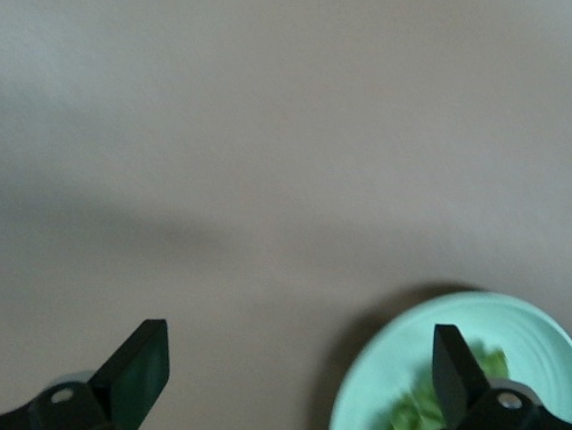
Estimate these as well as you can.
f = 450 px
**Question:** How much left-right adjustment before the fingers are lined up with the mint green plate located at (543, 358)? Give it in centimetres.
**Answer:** 16.7 cm right

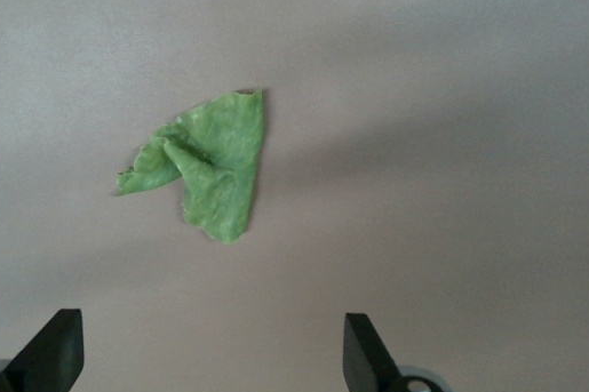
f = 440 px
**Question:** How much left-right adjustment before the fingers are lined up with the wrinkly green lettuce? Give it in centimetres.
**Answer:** 1.2 cm left

